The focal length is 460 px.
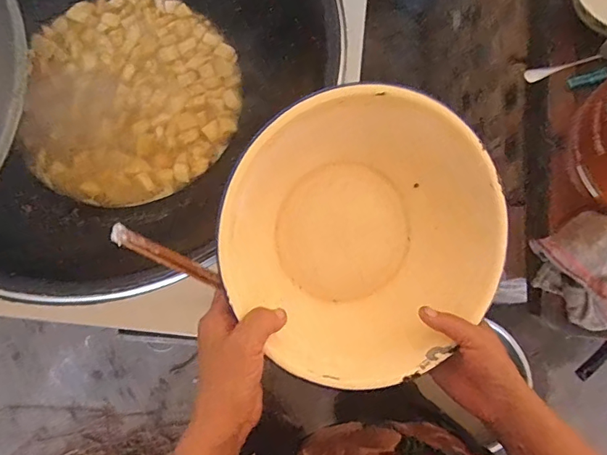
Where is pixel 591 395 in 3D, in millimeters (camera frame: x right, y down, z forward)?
(841, 491, 1356)

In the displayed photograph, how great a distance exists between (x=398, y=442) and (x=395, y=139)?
285 millimetres

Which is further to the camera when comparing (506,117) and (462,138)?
(506,117)

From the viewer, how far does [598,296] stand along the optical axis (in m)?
0.604

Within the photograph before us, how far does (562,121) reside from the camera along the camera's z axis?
25.69 inches

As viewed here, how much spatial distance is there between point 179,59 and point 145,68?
0.173ft

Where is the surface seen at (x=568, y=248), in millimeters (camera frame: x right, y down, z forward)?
(347, 27, 607)

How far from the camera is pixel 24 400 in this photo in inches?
44.73

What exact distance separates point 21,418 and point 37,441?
6.8cm

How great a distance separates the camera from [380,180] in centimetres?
45.6

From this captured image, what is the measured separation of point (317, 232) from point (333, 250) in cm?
2.4

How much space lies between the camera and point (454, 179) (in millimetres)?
427

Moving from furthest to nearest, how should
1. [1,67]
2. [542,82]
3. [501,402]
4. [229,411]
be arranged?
[542,82]
[1,67]
[501,402]
[229,411]

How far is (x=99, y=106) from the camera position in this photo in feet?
2.299

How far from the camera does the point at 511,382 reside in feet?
1.269

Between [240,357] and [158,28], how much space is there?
1.946 feet

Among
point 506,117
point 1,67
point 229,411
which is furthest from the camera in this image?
point 506,117

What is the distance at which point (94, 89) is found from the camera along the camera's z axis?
705 mm

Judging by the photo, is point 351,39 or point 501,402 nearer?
point 501,402

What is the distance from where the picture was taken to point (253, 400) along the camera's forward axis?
34.1 centimetres

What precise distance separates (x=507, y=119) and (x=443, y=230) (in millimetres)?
415

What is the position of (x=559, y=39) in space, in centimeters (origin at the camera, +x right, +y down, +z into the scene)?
(40.4, -29.7, 73.1)

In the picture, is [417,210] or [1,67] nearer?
[417,210]
